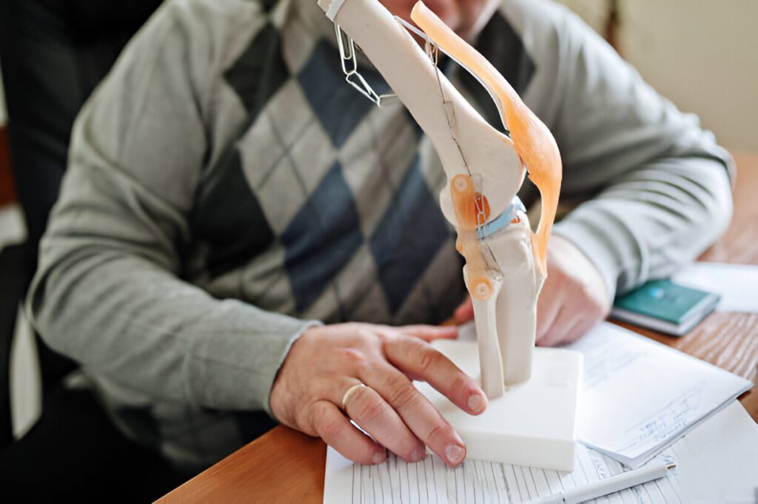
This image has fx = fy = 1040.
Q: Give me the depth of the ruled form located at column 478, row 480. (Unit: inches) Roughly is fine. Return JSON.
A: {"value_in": 28}
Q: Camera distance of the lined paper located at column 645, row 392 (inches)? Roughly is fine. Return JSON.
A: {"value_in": 31}
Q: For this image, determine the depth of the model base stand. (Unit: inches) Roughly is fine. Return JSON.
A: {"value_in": 29}
